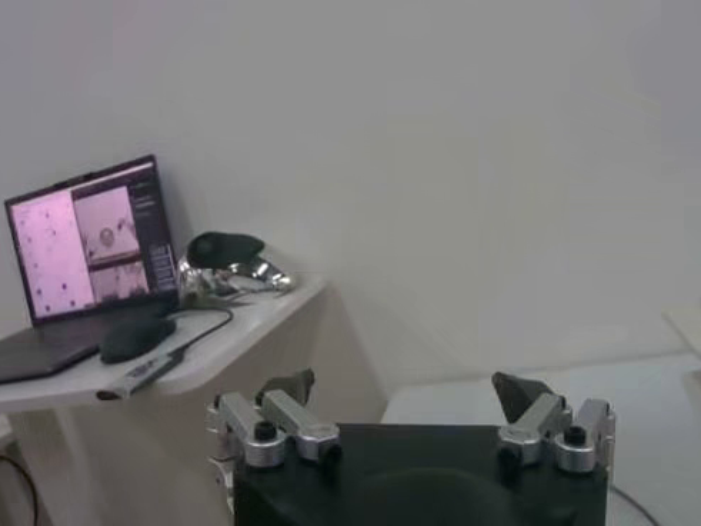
Q: Where along the depth axis is the spot at <92, 339>, counting from the camera? A rough figure will do. Answer in a sentence.
A: I'd estimate 68 centimeters.
Q: I need to know: is the spot at <437, 20> over 100 centimeters from the camera?
A: no
Q: Does the camera see the spot at <123, 288> at a greater distance than the spot at <508, 45>?
A: yes
